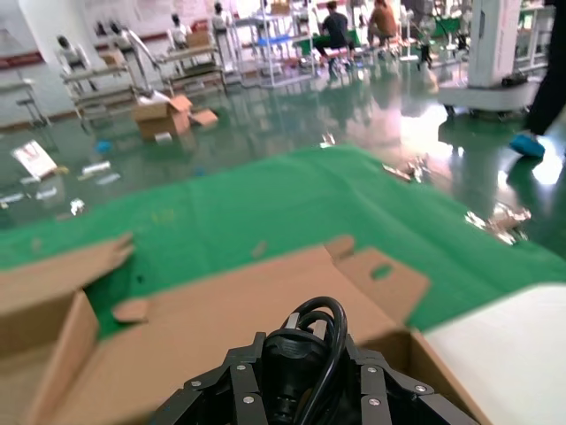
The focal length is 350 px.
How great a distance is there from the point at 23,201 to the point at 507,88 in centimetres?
419.8

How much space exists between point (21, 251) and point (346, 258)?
588 mm

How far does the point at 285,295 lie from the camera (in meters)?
0.373

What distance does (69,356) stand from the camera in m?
0.311

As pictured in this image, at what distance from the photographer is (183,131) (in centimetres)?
419.4

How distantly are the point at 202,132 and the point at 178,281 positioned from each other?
12.929ft

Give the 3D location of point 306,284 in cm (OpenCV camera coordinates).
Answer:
(2.4, 7.7, 38.5)

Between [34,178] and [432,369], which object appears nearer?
[432,369]

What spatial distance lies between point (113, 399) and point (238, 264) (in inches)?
9.03

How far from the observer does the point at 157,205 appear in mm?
692

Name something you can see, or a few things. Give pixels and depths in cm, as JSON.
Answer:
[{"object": "plug", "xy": [296, 354], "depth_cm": 13.7}]

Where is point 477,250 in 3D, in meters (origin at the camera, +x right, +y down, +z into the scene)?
(0.233, 0.043, 0.416)

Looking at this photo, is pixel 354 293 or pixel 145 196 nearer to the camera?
pixel 354 293

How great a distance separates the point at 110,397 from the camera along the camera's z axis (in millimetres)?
271

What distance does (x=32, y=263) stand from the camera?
0.573 m

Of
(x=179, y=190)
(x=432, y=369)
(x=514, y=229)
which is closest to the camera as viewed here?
(x=432, y=369)

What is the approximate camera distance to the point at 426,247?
438mm

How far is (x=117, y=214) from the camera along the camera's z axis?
0.691m
